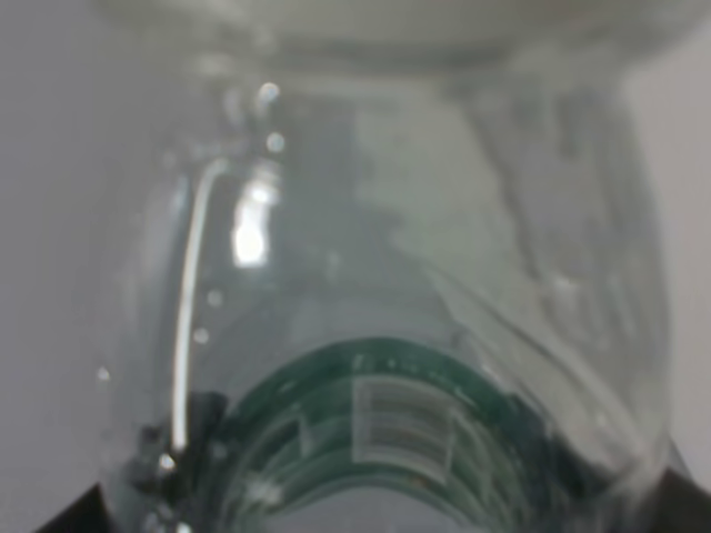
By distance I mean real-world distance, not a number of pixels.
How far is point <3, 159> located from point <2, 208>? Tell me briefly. Estimated: 2.0 cm.
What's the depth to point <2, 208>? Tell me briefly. Somewhere near 27.5 cm.
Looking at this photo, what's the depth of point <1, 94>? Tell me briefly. It's roughly 27.0 cm from the lens.
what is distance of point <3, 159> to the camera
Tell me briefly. 27.3 cm.
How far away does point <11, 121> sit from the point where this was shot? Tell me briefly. Around 27.2 cm.
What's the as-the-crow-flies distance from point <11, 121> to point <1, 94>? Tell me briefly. Close to 1.1 cm.
